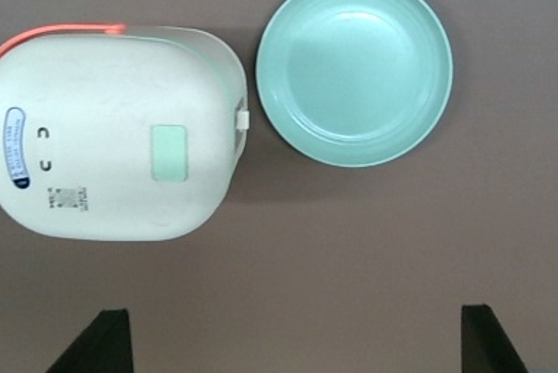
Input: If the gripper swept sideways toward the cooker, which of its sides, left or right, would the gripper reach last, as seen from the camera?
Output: left
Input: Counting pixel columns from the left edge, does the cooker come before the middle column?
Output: yes
